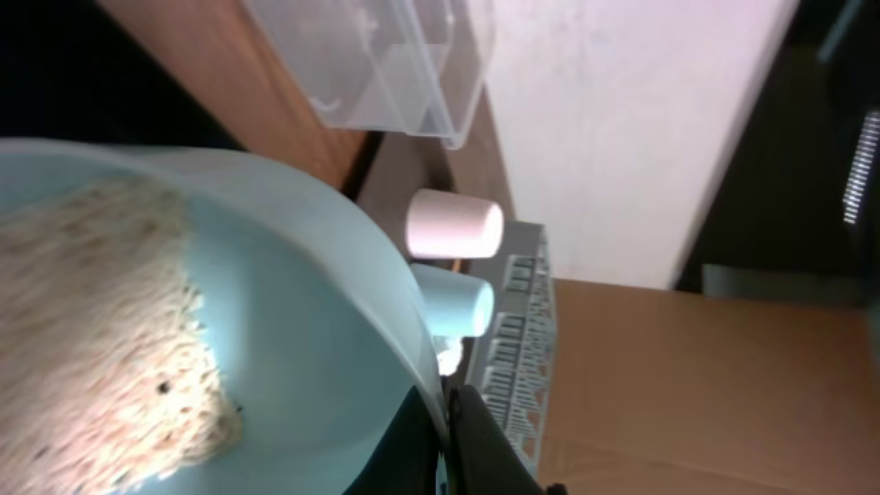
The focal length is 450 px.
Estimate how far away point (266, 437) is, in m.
0.15
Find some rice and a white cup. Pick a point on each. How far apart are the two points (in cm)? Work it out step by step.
Rice: at (127, 351), depth ≈ 13.3 cm
White cup: at (454, 220), depth ≈ 44.2 cm
Difference across the image ≈ 12.1 cm
Depth difference = 44.2 - 13.3 = 30.9 cm
Distance = √(difference across the image² + depth difference²) = √(12.1² + 30.9²) = 33.2 cm
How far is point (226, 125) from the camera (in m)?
0.24
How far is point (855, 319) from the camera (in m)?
1.02
